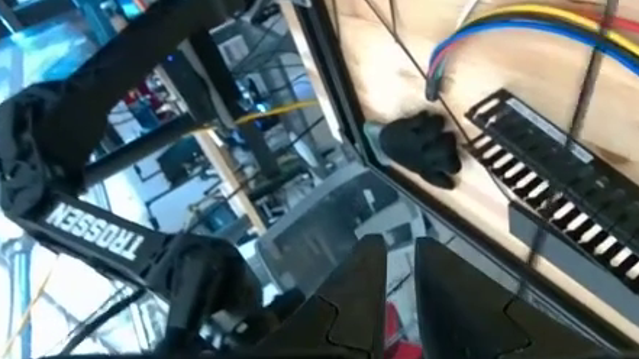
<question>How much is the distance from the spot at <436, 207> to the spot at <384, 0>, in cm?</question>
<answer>32.1 centimetres</answer>
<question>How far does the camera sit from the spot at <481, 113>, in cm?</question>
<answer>40.0 centimetres</answer>
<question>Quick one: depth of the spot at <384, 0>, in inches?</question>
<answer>20.1 inches</answer>
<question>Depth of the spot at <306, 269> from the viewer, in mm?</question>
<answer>1942 millimetres</answer>
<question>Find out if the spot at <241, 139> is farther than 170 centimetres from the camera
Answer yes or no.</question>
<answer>yes</answer>
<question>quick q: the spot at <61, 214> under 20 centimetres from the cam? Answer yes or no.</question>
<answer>no</answer>
